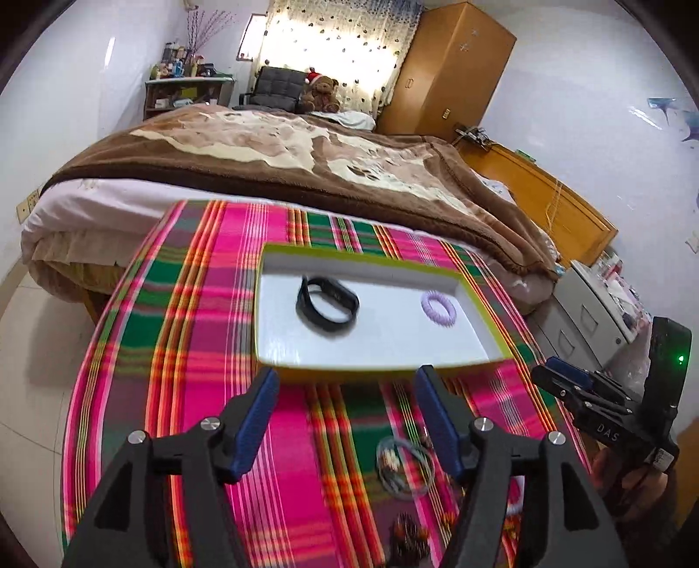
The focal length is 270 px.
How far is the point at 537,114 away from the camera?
3.733 ft

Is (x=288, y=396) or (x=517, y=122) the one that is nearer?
(x=288, y=396)

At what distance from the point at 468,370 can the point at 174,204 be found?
1.464 ft

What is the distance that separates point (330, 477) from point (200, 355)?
0.451 ft

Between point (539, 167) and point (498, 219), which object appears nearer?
point (498, 219)

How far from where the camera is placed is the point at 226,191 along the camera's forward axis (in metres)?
0.463

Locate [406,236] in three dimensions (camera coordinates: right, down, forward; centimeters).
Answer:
(10.7, -11.3, 45.5)

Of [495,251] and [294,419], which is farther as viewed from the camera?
[495,251]

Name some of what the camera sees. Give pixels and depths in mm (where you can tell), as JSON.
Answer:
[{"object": "lilac spiral ring", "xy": [438, 307]}, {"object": "plaid cloth", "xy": [184, 350], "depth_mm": 190}, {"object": "black band", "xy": [328, 304]}, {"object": "brown blanket", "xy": [280, 162], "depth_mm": 691}, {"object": "thin bangle", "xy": [404, 465]}, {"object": "grey cabinet", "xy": [590, 306]}]

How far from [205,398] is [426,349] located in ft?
0.717

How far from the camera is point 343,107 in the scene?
2046 mm

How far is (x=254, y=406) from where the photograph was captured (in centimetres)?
8.7

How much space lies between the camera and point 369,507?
0.494 feet

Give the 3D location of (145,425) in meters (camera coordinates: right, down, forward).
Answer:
(-0.141, 0.088, 0.136)

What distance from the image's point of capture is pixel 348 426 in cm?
19.4

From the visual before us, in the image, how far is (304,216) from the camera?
394mm

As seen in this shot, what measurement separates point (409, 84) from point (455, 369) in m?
2.427

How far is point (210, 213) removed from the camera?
0.331m
